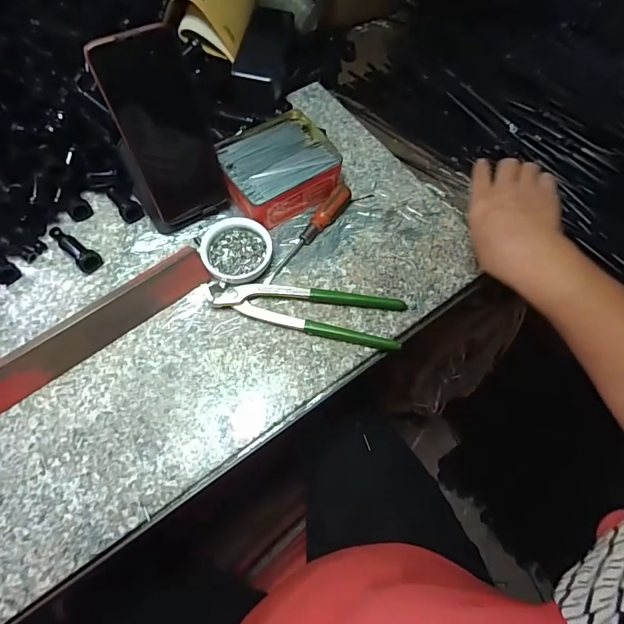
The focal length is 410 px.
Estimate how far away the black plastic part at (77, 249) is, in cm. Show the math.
Opposite edges: (54, 226), (95, 271)
Physical span parallel to the image plane ≈ 6.4 cm
Apparent span = √((95 − 54)² + (271 − 226)²) = 61 px
Distance = focal length × physical span / apparent span = 410 × 6.4 / 61 = 43.0 cm
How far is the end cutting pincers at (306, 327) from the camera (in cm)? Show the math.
Opposite edges: (209, 284), (405, 310)
Physical span parallel to the image plane ≈ 20.0 cm
Apparent span = √((405 − 209)² + (310 − 284)²) = 198 px
Distance = focal length × physical span / apparent span = 410 × 20.0 / 198 = 41.4 cm
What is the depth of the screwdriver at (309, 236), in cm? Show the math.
Opposite edges: (348, 187), (266, 284)
Physical span parallel to the image plane ≈ 13.8 cm
Apparent span = √((348 − 266)² + (284 − 187)²) = 127 px
Distance = focal length × physical span / apparent span = 410 × 13.8 / 127 = 44.6 cm
